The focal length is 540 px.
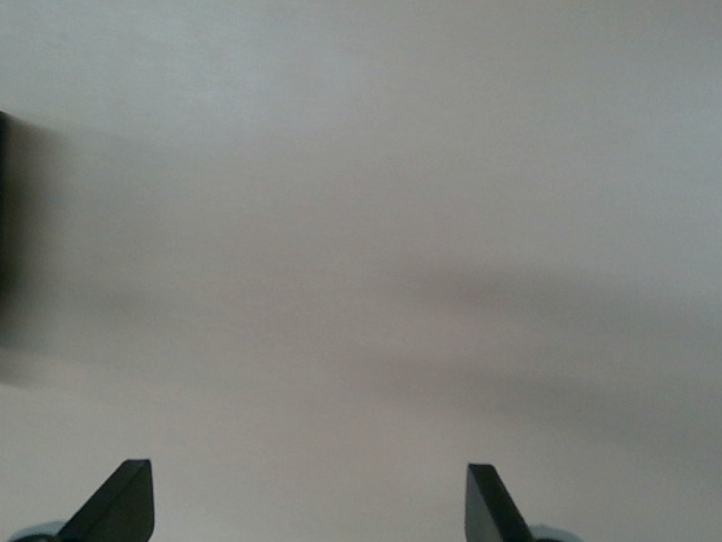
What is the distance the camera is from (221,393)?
0.50m

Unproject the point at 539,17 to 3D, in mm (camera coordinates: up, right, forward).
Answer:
(195, 137, 415)

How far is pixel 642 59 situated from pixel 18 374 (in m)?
0.62

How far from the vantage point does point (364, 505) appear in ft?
1.68

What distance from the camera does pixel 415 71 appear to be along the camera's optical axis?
0.43 metres

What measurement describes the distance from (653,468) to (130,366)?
495 millimetres

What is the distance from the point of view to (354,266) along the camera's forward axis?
465mm

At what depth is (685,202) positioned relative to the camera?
0.43 meters

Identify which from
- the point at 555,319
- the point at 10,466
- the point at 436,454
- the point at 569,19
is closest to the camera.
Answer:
the point at 569,19

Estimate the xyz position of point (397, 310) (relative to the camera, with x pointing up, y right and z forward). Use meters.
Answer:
(-0.035, 0.032, 0.470)

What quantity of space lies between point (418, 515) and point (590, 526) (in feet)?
0.53

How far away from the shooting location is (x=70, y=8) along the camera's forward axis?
438 mm

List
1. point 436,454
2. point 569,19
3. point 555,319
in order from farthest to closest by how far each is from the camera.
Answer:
1. point 436,454
2. point 555,319
3. point 569,19

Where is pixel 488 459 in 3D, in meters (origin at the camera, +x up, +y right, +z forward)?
(-0.175, 0.118, 0.492)

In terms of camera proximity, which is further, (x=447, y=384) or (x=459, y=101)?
(x=447, y=384)

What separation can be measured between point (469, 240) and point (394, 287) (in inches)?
2.95

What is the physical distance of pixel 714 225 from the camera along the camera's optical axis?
0.44 metres

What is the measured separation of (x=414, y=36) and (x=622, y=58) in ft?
0.53

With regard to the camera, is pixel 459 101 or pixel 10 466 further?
pixel 10 466

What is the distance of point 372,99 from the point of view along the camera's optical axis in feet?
1.43

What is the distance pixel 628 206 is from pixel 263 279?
1.027 ft

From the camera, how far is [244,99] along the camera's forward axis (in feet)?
1.45

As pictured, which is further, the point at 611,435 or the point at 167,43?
the point at 611,435
